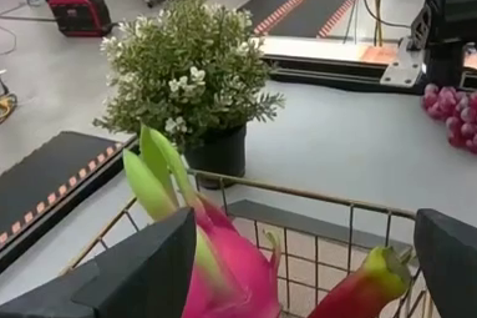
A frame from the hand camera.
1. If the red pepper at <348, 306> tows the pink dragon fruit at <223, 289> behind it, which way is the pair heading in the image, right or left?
Right
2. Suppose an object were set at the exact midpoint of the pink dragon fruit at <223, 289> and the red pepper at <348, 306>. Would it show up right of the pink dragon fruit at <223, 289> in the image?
Yes
